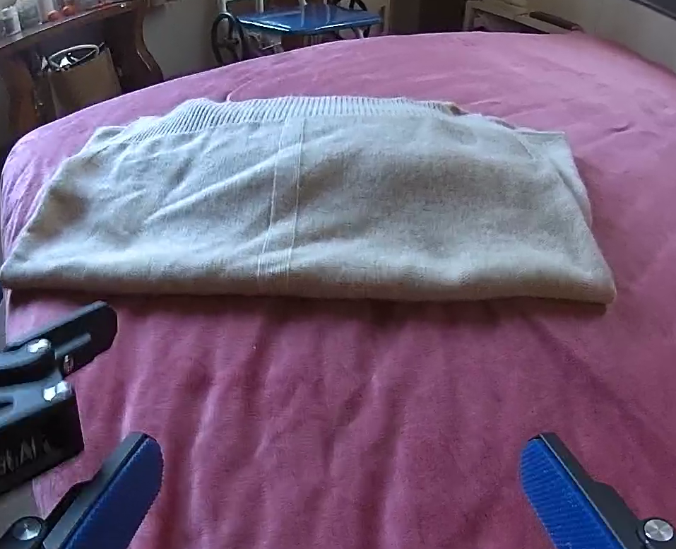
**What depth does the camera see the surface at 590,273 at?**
28.1 cm

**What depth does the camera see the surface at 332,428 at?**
21.7 cm

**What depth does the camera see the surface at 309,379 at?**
23.7 cm

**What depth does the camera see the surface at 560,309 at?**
27.5 cm

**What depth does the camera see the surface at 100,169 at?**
36.8 cm

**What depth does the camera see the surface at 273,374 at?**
23.9 cm

